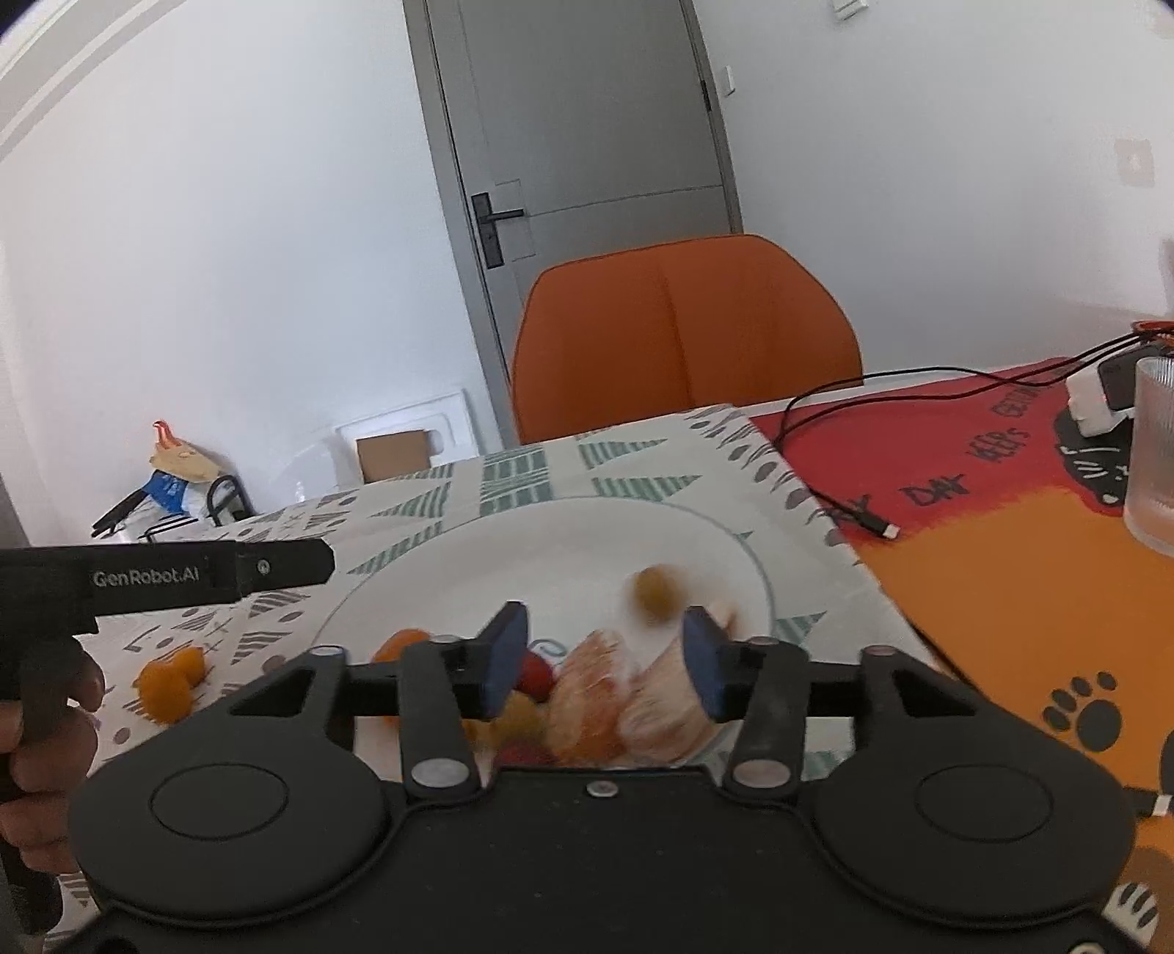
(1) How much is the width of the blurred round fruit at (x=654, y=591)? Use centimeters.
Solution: approximately 2.9 centimeters
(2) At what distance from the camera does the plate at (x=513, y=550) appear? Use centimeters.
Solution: approximately 29.6 centimeters
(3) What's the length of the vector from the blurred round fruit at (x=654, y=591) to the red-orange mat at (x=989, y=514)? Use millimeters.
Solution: approximately 218 millimeters
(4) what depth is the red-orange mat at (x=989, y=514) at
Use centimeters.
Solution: approximately 27.7 centimeters
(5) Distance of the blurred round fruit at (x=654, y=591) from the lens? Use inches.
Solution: approximately 9.9 inches
